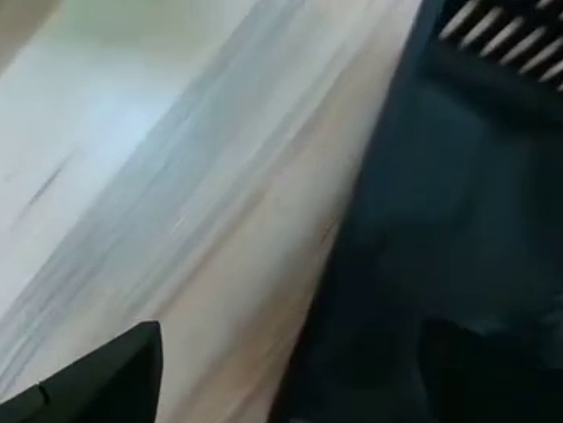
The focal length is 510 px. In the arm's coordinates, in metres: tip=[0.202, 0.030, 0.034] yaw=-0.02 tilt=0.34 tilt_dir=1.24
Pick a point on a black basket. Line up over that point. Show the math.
Black basket: pixel (538, 229)
Going straight down, the gripper lands at: (260, 313)
Gap right in the picture ≈ 0.092 m
Gap up in the picture ≈ 0.026 m
Picture right, in the arm's axes = (cos(yaw), sin(yaw)) = (cos(-0.02), sin(-0.02)) = (1.000, -0.020)
Picture up, in the arm's axes = (-sin(yaw), cos(yaw)) = (0.020, 1.000)
Move = gap right × picture right + gap up × picture up = 0.092 × (1.000, -0.020) + 0.026 × (0.020, 1.000) = (0.093, 0.024) m
Goal = tip + move = (0.202, 0.030) + (0.093, 0.024) = (0.295, 0.054) m
Length of the move = √(0.093² + 0.024²) = 0.096 m
Lined up before moving (within 0.02 m)? 0.096 ≥ 0.02, so no
